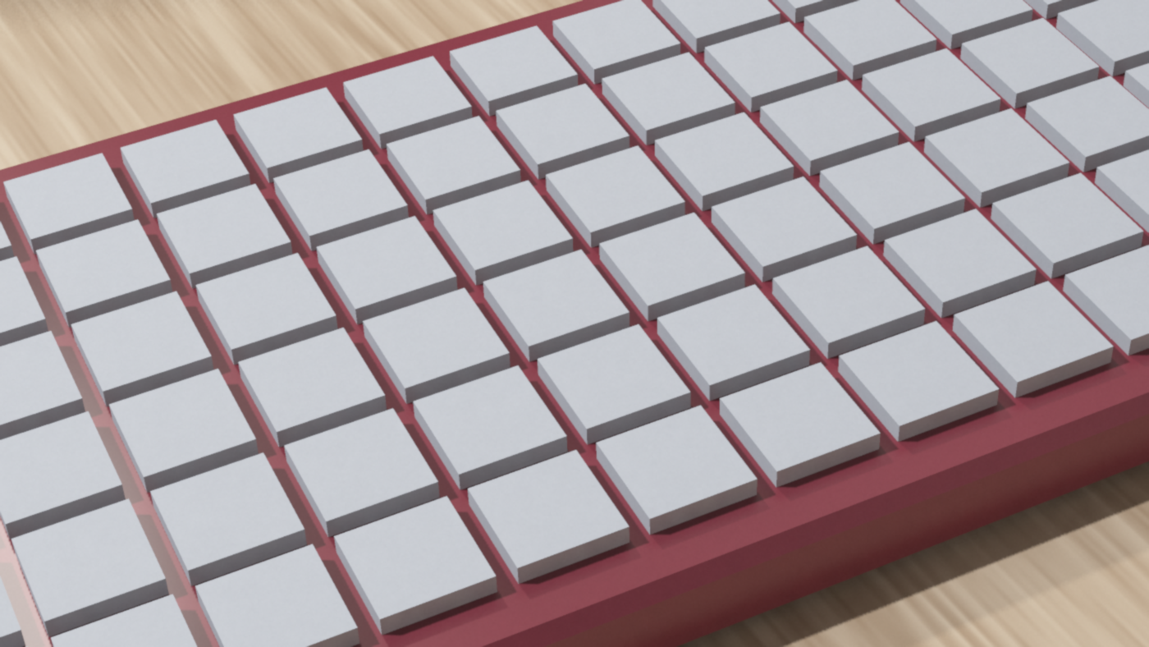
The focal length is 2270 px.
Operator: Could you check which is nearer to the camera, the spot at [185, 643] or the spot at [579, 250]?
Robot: Pretty sure it's the spot at [185, 643].
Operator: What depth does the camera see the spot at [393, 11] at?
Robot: Maybe 16.5in.
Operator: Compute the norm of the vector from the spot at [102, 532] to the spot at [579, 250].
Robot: Best guess: 3.3in.
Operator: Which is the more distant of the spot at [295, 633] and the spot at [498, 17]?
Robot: I'd go with the spot at [498, 17].
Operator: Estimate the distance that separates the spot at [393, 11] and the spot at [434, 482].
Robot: It comes to 5.5in.
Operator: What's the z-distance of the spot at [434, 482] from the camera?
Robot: It's about 11.9in away.
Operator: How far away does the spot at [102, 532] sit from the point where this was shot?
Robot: About 11.7in from the camera.
